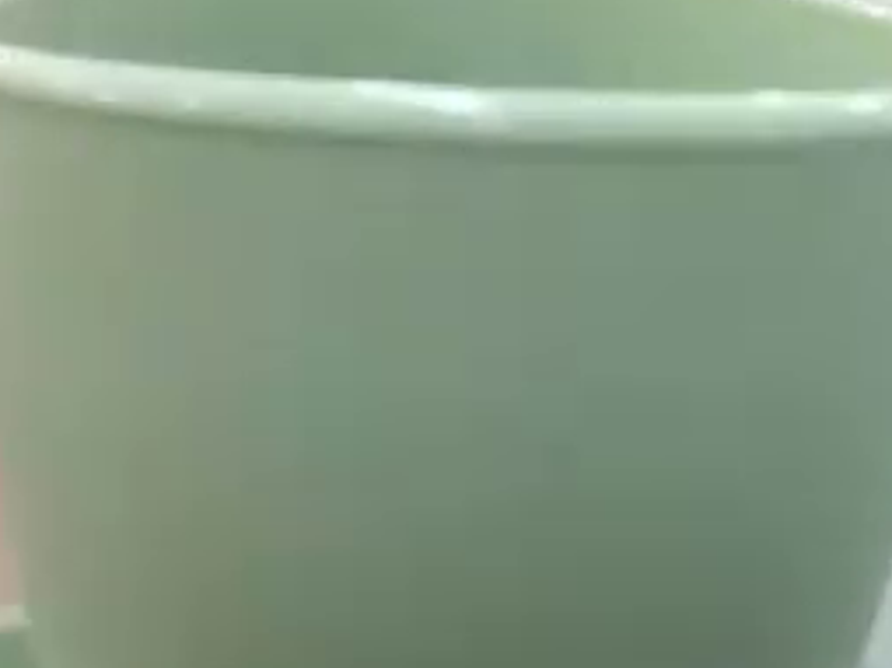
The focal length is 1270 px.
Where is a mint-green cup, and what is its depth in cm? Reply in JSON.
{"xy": [459, 327], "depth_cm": 6.0}
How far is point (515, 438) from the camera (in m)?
0.062
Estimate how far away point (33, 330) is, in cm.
6.8
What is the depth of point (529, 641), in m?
0.069
